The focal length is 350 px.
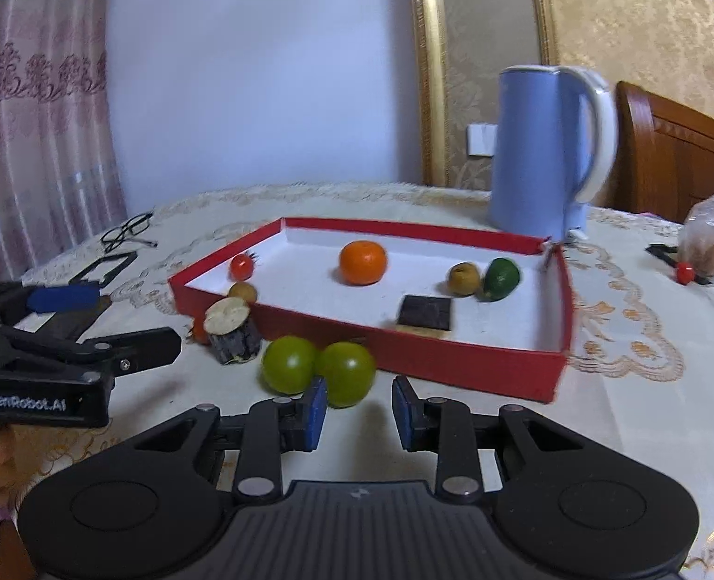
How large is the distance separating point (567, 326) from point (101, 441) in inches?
11.77

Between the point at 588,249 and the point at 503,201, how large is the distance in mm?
131

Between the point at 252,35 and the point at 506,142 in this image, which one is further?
the point at 252,35

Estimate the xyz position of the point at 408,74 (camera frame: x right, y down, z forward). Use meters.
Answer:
(0.153, -0.649, 0.895)

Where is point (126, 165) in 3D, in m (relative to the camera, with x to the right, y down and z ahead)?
(-0.959, -0.530, 1.157)

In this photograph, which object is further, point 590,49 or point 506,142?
point 590,49

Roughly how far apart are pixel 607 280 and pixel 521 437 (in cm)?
32.3

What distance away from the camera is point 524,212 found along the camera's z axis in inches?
15.89

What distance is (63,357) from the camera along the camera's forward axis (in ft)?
0.316

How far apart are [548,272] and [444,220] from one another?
0.708ft

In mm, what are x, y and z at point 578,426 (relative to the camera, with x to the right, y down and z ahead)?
(121, 73, 151)

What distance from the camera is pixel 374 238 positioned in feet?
1.253

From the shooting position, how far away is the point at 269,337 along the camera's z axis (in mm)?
241

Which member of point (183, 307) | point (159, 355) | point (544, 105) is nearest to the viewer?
point (159, 355)

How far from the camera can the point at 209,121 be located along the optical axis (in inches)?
41.14

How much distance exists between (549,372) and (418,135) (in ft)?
3.172

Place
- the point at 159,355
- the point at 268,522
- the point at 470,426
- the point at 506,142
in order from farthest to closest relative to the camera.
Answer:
the point at 506,142
the point at 159,355
the point at 470,426
the point at 268,522

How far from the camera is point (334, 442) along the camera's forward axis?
0.541ft

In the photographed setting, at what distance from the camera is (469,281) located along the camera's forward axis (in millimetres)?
274

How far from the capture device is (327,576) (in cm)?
3.6

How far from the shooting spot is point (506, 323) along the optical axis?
0.807 ft

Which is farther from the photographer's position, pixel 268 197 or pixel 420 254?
pixel 268 197

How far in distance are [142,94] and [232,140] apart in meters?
0.484
